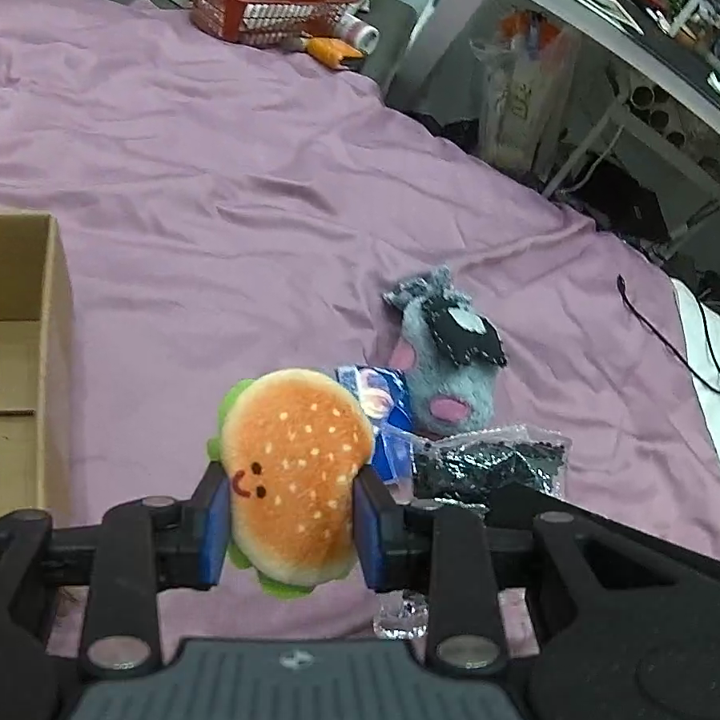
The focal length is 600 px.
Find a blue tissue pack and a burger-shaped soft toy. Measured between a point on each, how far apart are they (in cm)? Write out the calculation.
Blue tissue pack: pixel (378, 388), depth: about 35.0 cm
Burger-shaped soft toy: pixel (293, 443), depth: about 14.4 cm
Offset in the image plane: about 5.0 cm
Depth offset = 35.0 - 14.4 = 20.6 cm
Straight-line distance = sqrt(offset in the image plane^2 + depth offset^2) = sqrt(5.0^2 + 20.6^2) = 21.2 cm
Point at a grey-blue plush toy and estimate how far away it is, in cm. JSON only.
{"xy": [449, 352], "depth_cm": 35.2}
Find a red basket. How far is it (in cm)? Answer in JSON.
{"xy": [231, 16], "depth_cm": 61.2}
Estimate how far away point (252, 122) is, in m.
0.540
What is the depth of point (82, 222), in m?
0.419
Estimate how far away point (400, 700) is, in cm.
5.2
